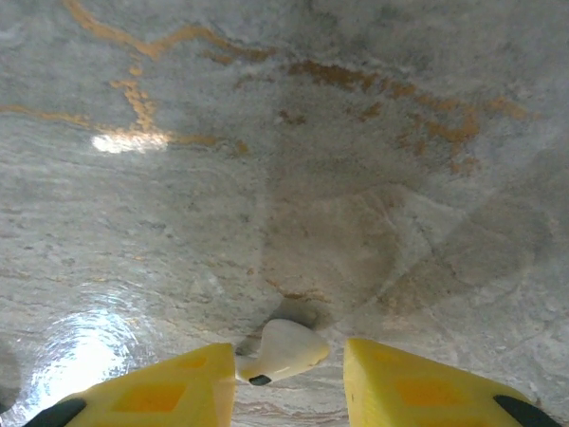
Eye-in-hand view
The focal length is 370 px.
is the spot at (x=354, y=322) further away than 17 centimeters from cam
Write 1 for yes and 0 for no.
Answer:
0
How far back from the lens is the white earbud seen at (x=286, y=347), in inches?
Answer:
The camera is 3.4 inches from the white earbud seen at (x=286, y=347).
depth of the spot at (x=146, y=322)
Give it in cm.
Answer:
Around 9.8 centimeters.
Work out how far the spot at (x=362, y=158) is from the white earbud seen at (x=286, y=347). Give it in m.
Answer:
Just about 0.049 meters.
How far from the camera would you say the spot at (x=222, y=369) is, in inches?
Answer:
Close to 3.1 inches.
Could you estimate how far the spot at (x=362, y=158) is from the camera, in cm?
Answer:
Its depth is about 6.3 centimeters.
